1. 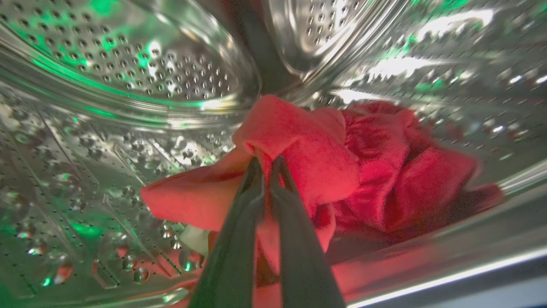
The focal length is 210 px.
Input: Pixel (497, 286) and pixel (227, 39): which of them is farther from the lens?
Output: Pixel (227, 39) is the farther one.
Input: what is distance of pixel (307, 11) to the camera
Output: It's roughly 284 mm from the lens.
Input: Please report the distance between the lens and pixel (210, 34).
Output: I'd say 299 mm.
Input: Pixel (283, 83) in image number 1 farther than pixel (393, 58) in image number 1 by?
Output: Pixel (283, 83) in image number 1 is 65 mm farther back.
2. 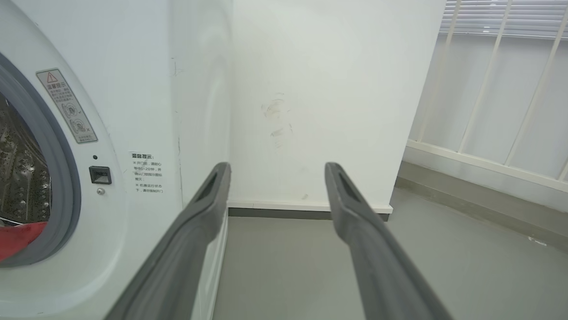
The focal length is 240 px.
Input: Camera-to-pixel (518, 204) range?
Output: That's 1169 mm.
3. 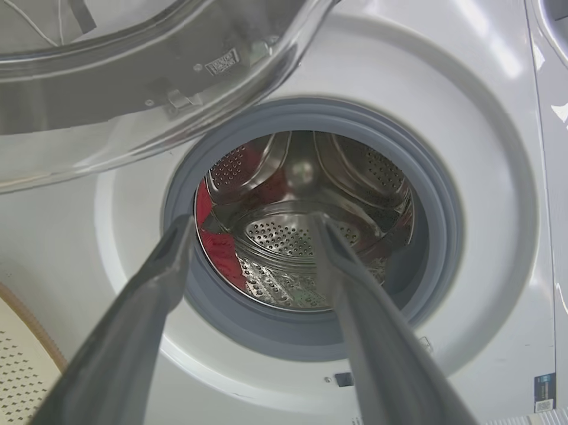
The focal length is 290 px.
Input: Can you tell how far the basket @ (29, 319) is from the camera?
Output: 340 mm or so.
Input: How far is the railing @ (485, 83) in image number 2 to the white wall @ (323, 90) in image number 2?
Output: Just about 961 mm.
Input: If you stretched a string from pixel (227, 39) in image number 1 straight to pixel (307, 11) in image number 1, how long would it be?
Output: roughly 118 mm
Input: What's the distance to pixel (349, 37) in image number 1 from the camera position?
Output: Depth: 322 mm.
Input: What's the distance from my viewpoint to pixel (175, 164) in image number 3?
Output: That's 333 mm.
